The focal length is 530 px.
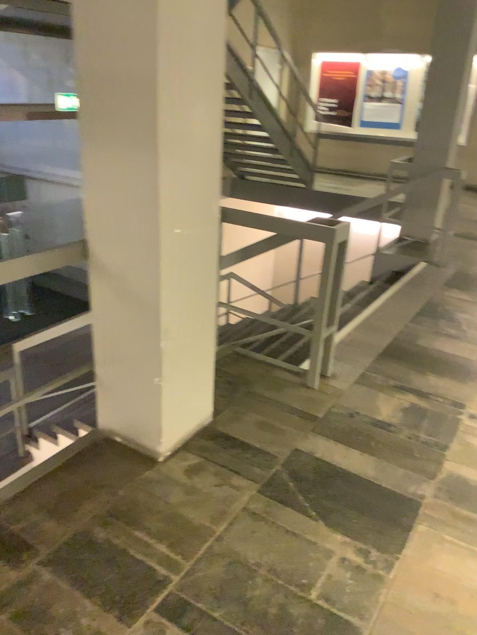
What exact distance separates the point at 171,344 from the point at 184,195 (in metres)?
0.61

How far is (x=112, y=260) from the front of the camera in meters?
1.96

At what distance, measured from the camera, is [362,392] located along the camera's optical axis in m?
2.88

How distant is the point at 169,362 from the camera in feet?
7.21

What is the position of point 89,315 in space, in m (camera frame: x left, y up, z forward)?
(0.59, -0.02, 2.12)

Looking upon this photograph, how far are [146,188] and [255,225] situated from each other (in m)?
1.02

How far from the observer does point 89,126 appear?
179cm

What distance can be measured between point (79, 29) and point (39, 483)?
1.66 metres

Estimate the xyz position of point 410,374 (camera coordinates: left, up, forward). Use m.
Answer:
(-1.01, -0.37, 3.09)

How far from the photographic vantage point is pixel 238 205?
9.02ft

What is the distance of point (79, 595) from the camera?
165 centimetres

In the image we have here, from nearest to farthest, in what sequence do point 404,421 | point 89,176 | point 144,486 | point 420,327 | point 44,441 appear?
point 89,176 < point 144,486 < point 404,421 < point 420,327 < point 44,441

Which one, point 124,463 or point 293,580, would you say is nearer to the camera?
point 293,580

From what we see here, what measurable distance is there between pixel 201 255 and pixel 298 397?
102 cm

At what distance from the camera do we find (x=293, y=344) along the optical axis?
3.60m

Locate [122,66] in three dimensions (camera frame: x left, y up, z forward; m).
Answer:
(0.37, 0.77, 1.67)

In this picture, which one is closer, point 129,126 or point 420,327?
point 129,126

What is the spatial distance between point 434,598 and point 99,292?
5.16 ft

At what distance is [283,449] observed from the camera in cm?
238

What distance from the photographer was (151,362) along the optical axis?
207 centimetres

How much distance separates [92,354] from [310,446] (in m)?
1.06

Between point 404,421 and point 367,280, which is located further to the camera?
point 367,280

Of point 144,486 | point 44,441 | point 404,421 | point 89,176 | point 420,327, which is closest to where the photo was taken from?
point 89,176
